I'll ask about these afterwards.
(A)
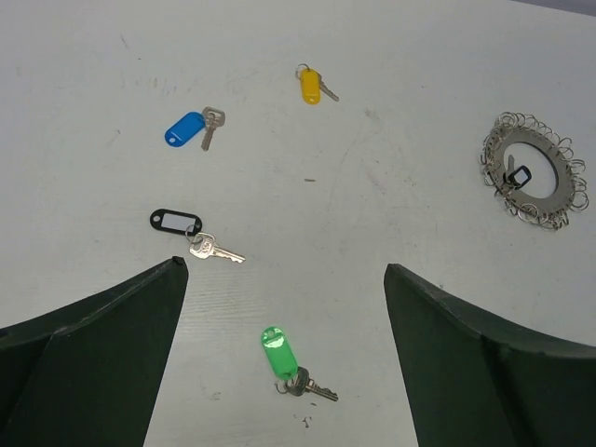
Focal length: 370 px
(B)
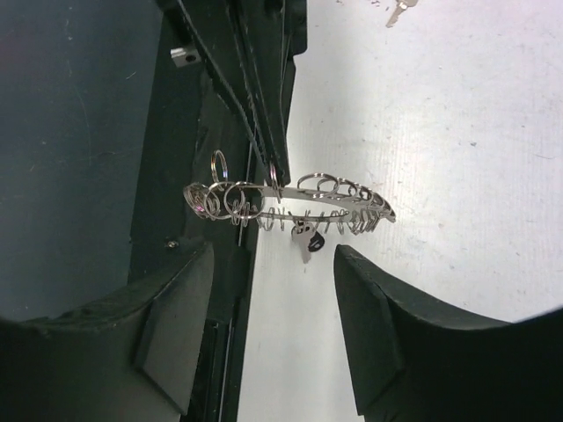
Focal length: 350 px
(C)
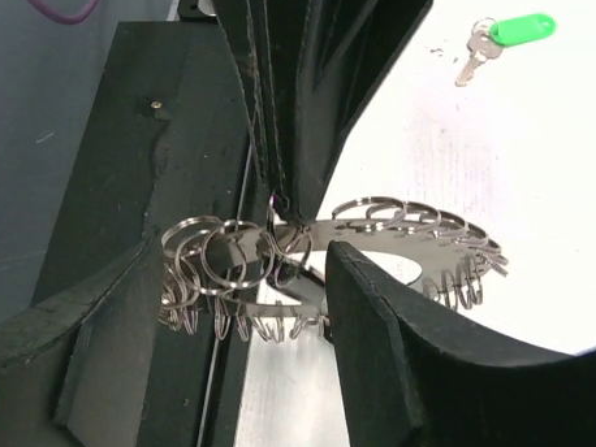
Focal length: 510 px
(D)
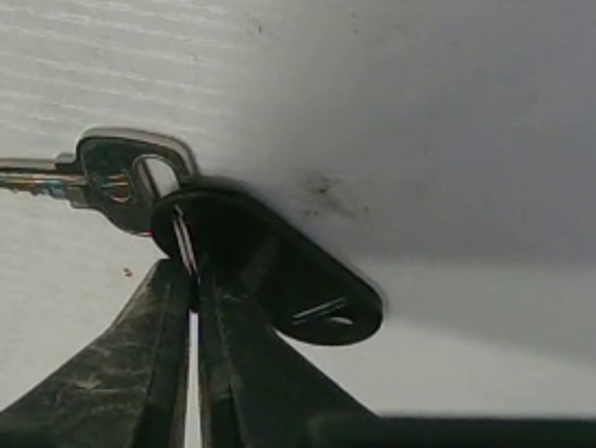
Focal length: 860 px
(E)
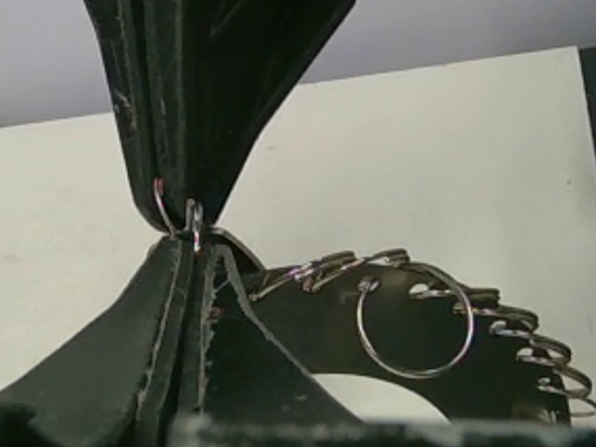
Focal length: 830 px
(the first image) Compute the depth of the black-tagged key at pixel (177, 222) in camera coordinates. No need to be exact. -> 348 millimeters
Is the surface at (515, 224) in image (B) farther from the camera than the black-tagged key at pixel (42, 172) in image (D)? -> yes
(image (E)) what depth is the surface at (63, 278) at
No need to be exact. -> 623 millimeters
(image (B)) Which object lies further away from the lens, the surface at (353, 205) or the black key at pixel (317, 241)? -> the black key at pixel (317, 241)
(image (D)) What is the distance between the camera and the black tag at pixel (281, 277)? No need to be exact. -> 152 millimeters
